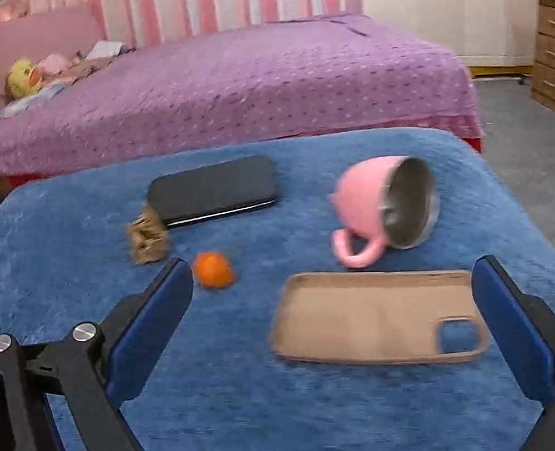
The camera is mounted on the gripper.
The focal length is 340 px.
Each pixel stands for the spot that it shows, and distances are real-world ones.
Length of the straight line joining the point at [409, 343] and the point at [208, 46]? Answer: ~169.9 cm
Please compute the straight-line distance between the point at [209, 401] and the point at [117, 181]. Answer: ~33.7 cm
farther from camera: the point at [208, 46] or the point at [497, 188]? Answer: the point at [208, 46]
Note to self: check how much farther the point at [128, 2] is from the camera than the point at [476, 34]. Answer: ~38.1 cm
